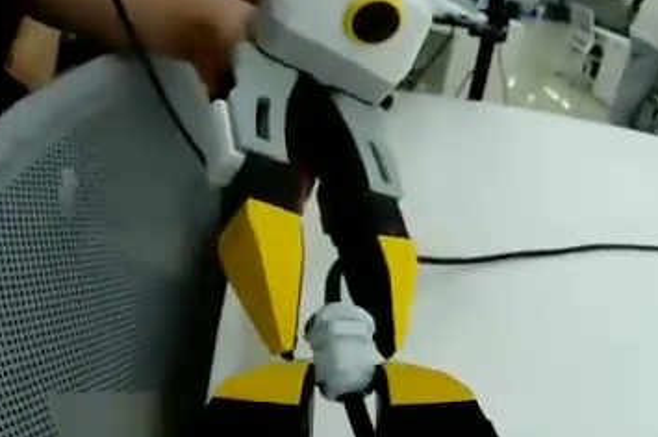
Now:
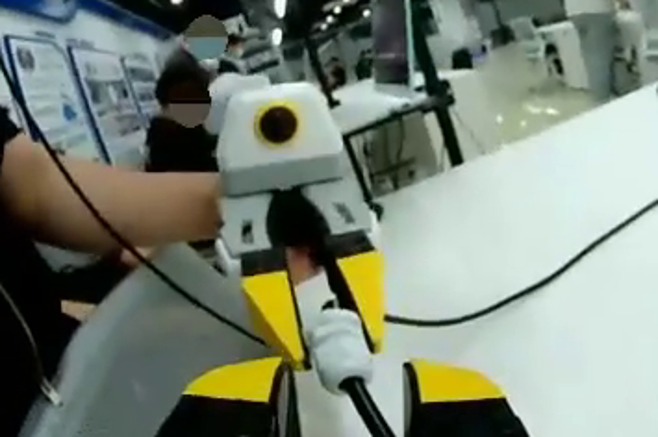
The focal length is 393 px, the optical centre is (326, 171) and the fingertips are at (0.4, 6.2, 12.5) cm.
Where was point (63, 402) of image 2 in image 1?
out of view
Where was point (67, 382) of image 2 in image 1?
out of view
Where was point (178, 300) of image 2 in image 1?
[155, 104]
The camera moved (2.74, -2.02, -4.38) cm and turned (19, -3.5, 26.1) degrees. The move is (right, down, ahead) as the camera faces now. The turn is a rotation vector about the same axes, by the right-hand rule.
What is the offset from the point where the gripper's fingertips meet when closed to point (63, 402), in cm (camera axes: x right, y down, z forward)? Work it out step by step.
Match in image 1: out of view, so can't triangulate
Depth by eye: about 17.0 cm
Right of the camera: about -16.2 cm
Down from the camera: about 14.3 cm
Offset = (right, down, depth) - fingertips = (-16.2, 14.3, 17.0) - (0.4, 6.2, 12.5) = (-16.6, 8.1, 4.5) cm
Would the fingertips close on that exact spot? no
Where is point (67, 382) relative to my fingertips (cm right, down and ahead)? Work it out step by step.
Match in image 1: out of view, so can't triangulate
Depth by eye: about 18.5 cm
Right of the camera: about -16.7 cm
Down from the camera: about 13.6 cm
Offset = (right, down, depth) - fingertips = (-16.7, 13.6, 18.5) - (0.4, 6.2, 12.5) = (-17.1, 7.4, 6.0) cm
Would the fingertips close on that exact spot? no
